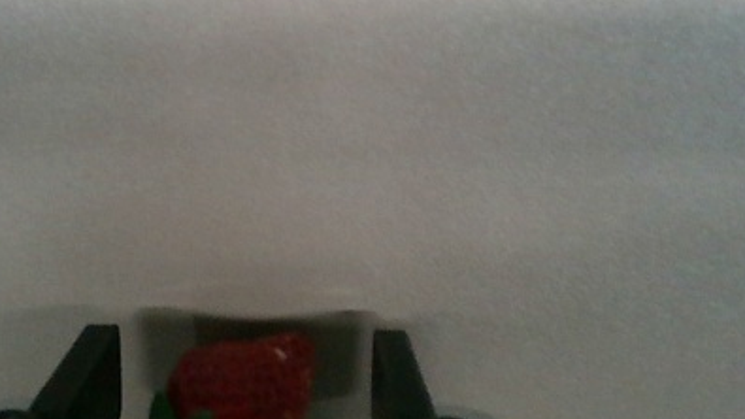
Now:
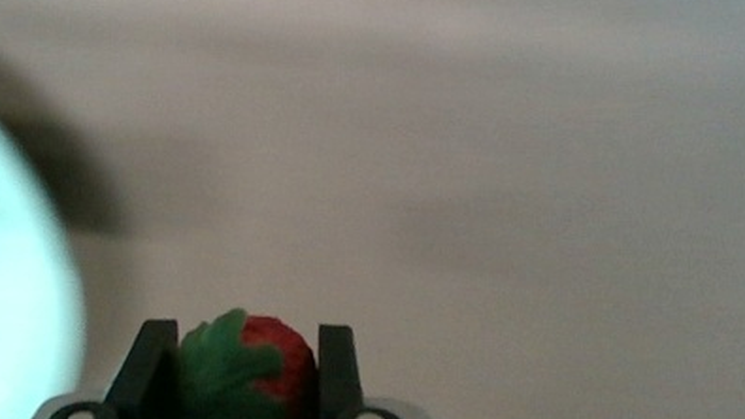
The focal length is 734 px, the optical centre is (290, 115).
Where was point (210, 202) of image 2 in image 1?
out of view
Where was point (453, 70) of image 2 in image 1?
out of view
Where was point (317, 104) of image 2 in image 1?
out of view
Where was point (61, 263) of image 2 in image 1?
out of view
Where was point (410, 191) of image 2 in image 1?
out of view
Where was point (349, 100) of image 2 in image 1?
out of view
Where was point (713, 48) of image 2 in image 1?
out of view
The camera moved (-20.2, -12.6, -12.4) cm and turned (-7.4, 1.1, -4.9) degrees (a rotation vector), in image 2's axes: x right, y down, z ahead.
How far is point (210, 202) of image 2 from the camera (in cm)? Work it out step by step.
In image 1: out of view, so can't triangulate
Depth ≈ 25.3 cm
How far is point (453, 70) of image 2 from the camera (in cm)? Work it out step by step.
In image 1: out of view, so can't triangulate
Depth ≈ 23.6 cm
